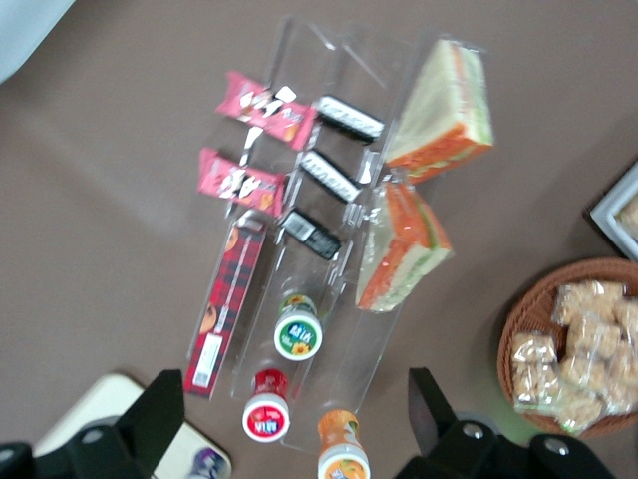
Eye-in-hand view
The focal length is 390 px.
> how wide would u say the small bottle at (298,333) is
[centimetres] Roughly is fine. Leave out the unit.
5
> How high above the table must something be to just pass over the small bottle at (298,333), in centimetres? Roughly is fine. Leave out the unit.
17
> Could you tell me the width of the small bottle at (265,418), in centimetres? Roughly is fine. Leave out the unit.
5
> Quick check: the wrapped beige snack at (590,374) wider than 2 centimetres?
Yes
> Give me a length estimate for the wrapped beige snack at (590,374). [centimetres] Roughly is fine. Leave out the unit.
7
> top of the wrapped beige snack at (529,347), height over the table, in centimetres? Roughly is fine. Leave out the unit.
6
